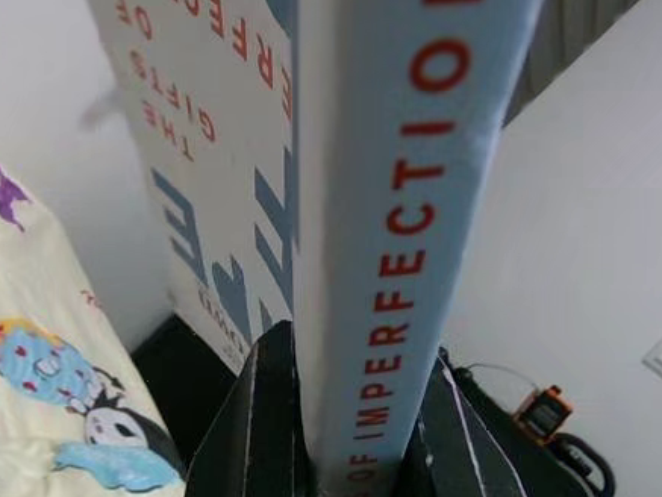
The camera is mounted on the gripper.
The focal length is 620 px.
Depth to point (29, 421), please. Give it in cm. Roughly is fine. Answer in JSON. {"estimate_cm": 54}
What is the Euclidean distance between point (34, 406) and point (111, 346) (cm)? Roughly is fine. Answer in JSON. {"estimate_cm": 29}
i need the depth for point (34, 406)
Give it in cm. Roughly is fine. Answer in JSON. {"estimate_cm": 56}
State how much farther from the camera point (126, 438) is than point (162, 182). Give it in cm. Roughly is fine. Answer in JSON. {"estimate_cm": 47}
